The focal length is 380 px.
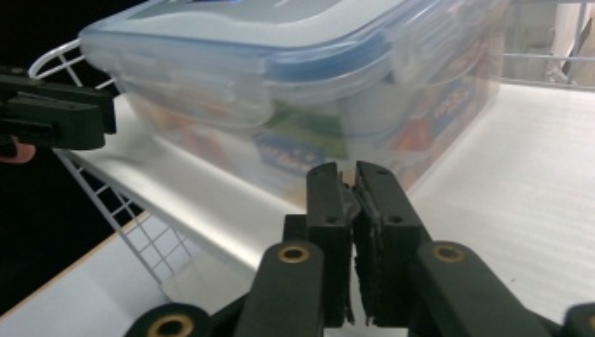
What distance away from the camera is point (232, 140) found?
5.82 inches

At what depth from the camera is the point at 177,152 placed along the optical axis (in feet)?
0.691

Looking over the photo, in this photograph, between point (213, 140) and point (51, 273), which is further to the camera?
point (51, 273)

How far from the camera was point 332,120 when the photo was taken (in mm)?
103

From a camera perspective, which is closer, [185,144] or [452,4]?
[452,4]

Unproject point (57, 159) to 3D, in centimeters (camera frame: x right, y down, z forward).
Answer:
(-69.0, -2.5, 111.1)

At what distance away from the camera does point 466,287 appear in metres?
0.060

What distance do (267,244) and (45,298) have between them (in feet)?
1.488

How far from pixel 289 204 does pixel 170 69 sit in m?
0.066

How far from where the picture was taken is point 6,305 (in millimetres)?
1100

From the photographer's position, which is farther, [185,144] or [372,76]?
[185,144]

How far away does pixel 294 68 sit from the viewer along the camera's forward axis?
0.093m

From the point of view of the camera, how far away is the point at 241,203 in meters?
0.161

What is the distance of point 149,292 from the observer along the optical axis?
41.2 cm

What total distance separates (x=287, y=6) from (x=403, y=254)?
3.73 inches

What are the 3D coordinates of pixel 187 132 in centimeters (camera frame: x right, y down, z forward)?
(-5.2, -1.7, 18.1)

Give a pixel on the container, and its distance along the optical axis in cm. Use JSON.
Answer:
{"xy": [294, 61], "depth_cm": 9.3}

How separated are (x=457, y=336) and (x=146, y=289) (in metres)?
0.425
